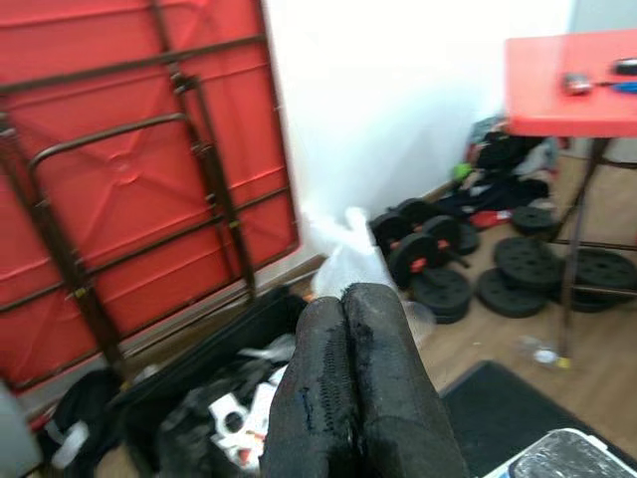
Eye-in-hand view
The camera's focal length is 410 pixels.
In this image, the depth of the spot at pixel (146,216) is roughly 36.6 inches.
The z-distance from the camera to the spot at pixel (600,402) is 37.2 inches.
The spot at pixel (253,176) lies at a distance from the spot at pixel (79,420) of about 28.8 inches.
